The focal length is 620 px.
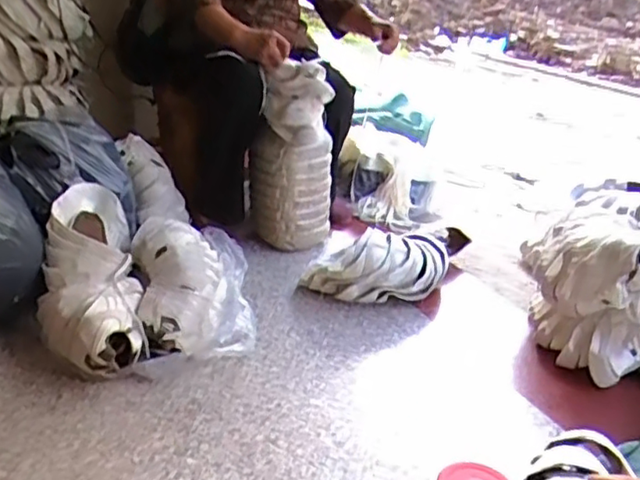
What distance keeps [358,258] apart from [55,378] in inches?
26.14

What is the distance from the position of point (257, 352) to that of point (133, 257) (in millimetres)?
337

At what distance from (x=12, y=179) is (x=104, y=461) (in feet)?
2.055

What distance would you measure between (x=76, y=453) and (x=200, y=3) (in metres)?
1.029

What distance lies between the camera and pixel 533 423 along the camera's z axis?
44.28 inches

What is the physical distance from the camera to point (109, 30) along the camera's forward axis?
2.022 m

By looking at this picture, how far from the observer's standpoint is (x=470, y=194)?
94.15 inches

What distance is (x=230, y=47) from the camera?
1.484 meters

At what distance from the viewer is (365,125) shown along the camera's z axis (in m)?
2.101

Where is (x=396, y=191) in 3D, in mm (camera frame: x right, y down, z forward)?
(236, -150, 1927)

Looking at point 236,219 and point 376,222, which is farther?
point 376,222

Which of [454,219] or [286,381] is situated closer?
[286,381]

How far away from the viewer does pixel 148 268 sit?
1296mm

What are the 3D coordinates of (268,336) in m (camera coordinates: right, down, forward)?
(-0.108, 0.200, 1.294)

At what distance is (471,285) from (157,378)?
83.6 centimetres

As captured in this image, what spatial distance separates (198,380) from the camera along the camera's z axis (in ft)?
3.780

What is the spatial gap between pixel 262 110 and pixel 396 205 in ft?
2.046

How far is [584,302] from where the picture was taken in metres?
1.213

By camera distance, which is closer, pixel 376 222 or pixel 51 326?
pixel 51 326

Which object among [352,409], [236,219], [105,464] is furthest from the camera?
[236,219]

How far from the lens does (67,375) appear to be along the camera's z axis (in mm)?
1135

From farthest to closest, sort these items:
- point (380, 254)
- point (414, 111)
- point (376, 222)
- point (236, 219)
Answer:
point (414, 111)
point (376, 222)
point (236, 219)
point (380, 254)

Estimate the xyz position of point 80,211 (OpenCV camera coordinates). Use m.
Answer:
(-0.501, -0.059, 1.304)
